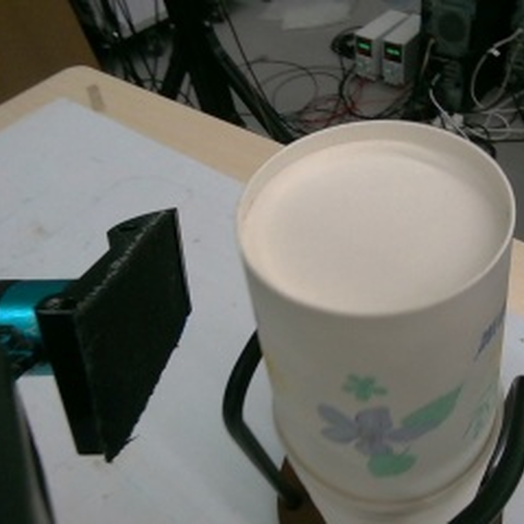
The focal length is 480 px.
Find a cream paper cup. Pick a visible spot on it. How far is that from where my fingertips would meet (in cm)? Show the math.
Where the fingertips would meet: at (368, 289), depth ≈ 11.2 cm
Cream paper cup: at (378, 204), depth ≈ 10.1 cm
Forward = object depth - fingertip depth = 10.1 - 11.2 = -1.1 cm
Right of the fingertips ≈ 0.1 cm
Down from the fingertips ≈ -1.9 cm
Total distance = √(forward² + right² + down²) = √((-1.1)² + 0.1² + (-1.9)²) = 2.2 cm
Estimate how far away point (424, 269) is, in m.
0.089
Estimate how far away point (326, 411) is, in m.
0.100
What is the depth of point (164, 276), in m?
0.096
